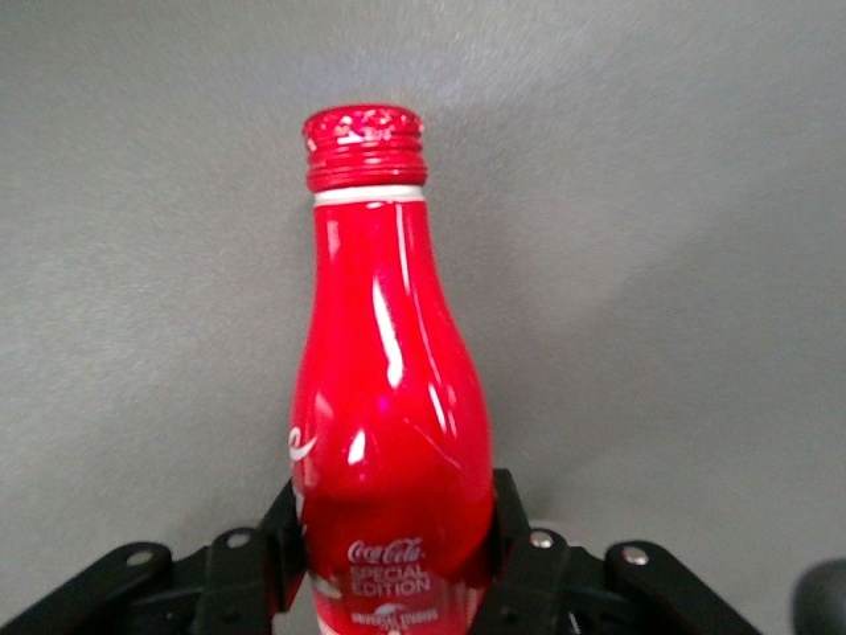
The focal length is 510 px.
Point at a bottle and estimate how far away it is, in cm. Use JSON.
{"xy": [389, 437], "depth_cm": 10.4}
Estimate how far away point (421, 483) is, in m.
0.105
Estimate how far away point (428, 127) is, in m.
0.153
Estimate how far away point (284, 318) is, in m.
0.158
